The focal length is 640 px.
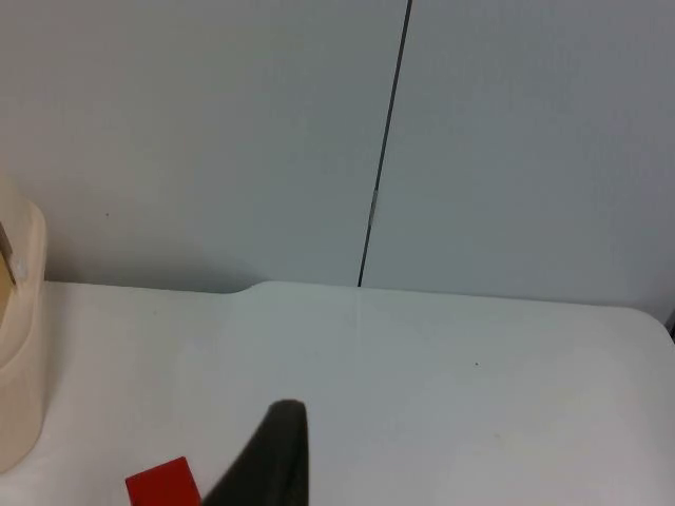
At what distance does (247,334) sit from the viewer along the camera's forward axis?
0.709 metres

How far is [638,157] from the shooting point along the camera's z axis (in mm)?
655

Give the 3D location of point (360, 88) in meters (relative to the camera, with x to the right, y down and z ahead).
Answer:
(0.022, -0.169, 0.592)

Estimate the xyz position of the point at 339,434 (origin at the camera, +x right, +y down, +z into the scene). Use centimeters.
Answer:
(0.3, 15.8, 62.0)

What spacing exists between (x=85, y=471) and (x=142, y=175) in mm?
292

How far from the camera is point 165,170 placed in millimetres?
662

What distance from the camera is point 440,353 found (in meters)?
0.720

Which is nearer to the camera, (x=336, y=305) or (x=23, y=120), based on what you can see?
(x=23, y=120)

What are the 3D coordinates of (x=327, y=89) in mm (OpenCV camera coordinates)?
(-8, -168, 594)

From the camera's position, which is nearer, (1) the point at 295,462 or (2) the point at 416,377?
(1) the point at 295,462

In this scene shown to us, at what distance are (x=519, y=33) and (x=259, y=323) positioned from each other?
396 mm

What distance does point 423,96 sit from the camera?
59.9 cm

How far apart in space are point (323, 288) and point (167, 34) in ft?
1.125

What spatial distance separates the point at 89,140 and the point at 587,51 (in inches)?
18.57

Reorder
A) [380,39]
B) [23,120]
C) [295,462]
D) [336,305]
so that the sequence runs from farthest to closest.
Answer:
[336,305] → [23,120] → [380,39] → [295,462]

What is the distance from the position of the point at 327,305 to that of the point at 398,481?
238 millimetres

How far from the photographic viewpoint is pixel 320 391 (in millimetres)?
659

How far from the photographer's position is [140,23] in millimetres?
551

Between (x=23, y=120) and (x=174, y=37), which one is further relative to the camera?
(x=23, y=120)

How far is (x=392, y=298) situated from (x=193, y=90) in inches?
13.39

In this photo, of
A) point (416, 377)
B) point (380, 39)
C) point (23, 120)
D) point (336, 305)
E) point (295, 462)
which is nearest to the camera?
point (295, 462)

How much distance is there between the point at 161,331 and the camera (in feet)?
2.289

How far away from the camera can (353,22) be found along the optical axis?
0.547 meters
